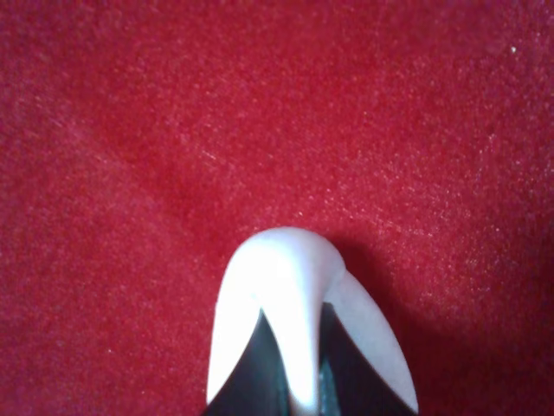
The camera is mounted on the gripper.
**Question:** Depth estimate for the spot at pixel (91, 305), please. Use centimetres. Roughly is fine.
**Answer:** Roughly 17 centimetres

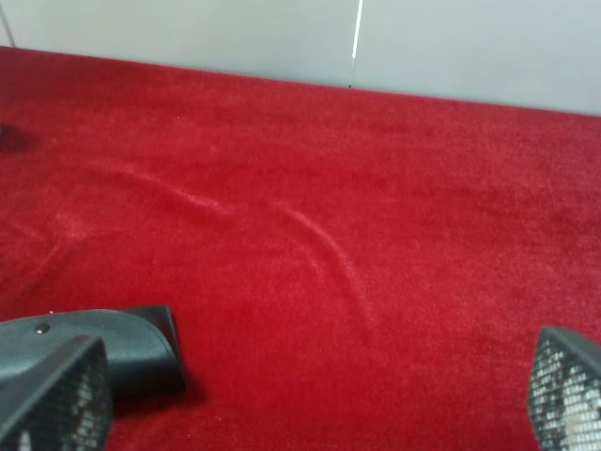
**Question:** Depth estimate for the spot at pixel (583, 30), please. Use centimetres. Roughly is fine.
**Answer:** Roughly 58 centimetres

